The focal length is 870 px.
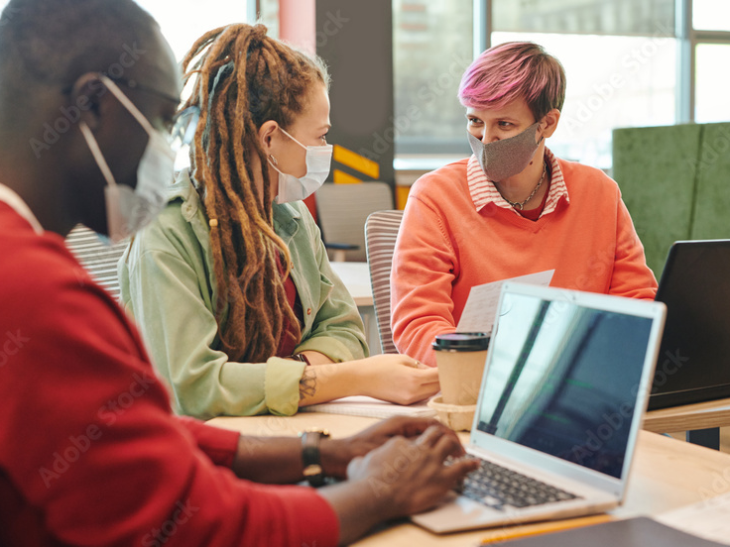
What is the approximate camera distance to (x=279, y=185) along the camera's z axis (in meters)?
1.62

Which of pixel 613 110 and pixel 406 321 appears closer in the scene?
pixel 406 321

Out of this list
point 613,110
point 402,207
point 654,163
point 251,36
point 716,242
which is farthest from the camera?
point 613,110

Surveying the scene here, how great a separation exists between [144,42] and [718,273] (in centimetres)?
90

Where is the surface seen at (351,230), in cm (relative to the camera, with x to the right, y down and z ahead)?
(-8, -25, 507)

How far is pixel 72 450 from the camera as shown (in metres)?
0.69

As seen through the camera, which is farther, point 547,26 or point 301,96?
point 547,26

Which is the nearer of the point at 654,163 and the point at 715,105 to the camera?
the point at 654,163

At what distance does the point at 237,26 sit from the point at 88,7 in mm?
752

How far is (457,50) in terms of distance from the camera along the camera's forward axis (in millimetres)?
6530

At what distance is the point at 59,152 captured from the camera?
837 millimetres

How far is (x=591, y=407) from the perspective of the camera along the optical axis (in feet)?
3.10

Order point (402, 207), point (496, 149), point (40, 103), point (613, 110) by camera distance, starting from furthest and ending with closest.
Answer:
1. point (613, 110)
2. point (402, 207)
3. point (496, 149)
4. point (40, 103)

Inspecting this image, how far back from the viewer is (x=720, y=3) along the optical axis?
24.1 feet

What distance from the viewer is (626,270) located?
1986 millimetres

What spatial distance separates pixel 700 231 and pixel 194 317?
3462mm

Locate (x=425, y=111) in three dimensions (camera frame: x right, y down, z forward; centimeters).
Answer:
(45, -122, 652)

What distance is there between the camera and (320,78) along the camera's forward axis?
1.63m

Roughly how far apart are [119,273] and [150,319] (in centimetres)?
22

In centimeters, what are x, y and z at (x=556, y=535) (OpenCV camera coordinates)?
(18, 24, 82)

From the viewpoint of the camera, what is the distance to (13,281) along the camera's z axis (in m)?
0.70

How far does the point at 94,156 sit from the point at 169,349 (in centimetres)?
53

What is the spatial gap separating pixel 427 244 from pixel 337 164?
382 cm
